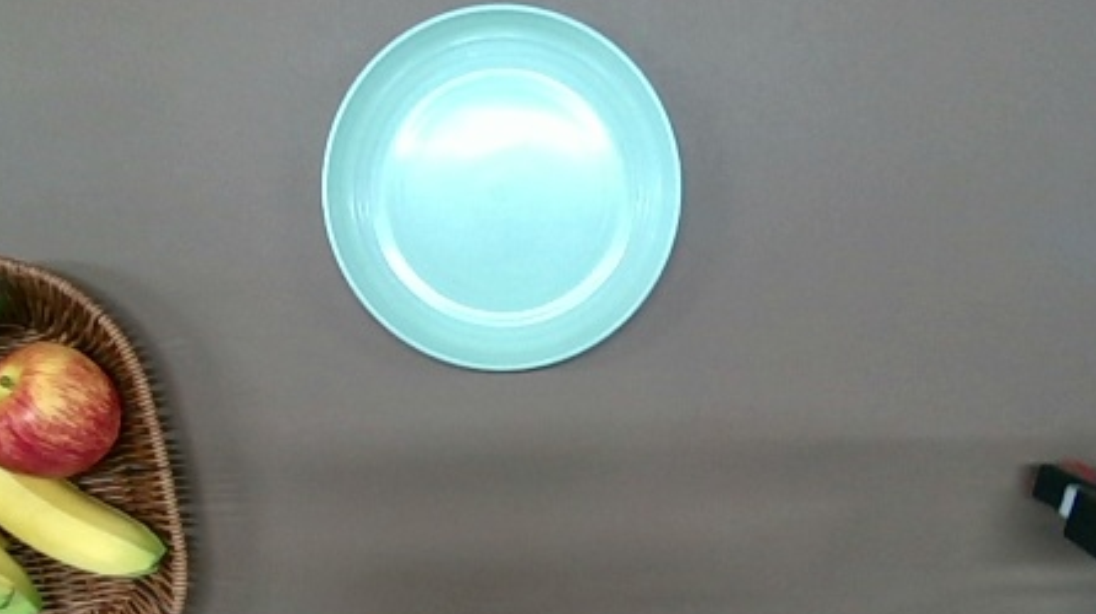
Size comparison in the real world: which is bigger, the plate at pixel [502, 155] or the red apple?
The plate.
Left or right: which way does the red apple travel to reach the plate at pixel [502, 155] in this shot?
Right.
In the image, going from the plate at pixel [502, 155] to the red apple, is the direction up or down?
Down.
